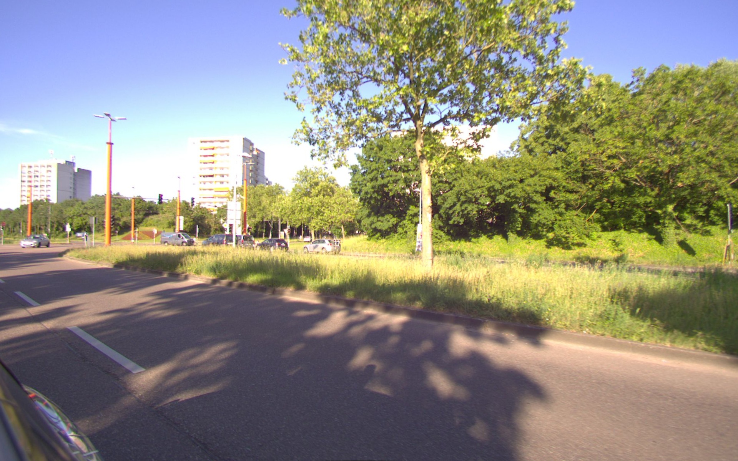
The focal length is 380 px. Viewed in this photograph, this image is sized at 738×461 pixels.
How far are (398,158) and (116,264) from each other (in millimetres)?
27600

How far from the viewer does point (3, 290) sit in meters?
10.6

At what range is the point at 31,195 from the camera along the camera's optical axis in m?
67.9

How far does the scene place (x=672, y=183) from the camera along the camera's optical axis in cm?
2625

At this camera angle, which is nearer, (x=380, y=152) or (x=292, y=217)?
(x=380, y=152)

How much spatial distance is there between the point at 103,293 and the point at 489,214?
114ft

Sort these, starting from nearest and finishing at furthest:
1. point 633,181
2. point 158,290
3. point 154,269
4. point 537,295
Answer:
1. point 537,295
2. point 158,290
3. point 154,269
4. point 633,181

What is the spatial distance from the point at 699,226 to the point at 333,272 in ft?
100

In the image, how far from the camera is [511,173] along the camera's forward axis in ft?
97.4

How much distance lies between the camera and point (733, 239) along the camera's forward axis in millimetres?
25267

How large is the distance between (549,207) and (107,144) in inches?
1596

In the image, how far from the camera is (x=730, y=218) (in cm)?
2684

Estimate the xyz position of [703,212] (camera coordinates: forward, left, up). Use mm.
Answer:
(27664, -24578, 1183)

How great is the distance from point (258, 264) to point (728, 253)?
2958 centimetres

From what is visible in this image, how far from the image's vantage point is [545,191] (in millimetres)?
34262

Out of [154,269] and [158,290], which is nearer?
[158,290]

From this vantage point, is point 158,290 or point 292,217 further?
point 292,217

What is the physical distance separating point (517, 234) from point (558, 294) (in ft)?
103

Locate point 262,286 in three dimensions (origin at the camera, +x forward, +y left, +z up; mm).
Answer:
(9432, 2472, -1369)

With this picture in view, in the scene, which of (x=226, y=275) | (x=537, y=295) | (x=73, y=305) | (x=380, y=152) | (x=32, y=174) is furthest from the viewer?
(x=32, y=174)

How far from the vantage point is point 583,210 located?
31574mm

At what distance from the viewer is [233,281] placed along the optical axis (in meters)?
10.5

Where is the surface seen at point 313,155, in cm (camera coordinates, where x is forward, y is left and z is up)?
(1375, 180, 256)
